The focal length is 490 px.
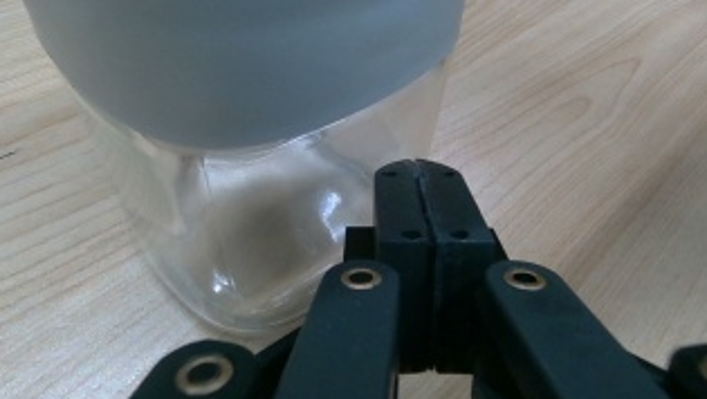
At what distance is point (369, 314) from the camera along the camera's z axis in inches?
2.63

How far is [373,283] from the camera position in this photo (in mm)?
74

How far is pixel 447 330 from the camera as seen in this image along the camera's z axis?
3.39 inches

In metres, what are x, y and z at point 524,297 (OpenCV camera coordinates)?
(0.024, 0.014, 0.070)

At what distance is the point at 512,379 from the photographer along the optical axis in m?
0.069

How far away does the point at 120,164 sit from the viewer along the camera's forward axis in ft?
0.733

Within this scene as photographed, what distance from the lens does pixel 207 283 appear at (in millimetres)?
201

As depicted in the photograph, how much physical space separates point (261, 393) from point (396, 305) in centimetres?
2.1

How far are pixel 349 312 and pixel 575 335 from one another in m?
0.029

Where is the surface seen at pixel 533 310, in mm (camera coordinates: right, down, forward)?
(25, 15, 67)

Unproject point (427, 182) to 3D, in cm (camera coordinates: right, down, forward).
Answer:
(1.8, -0.4, 11.6)

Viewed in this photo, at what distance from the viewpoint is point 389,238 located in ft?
0.276

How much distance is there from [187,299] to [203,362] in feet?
0.465

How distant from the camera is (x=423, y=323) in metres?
0.087

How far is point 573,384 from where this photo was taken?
0.054 metres
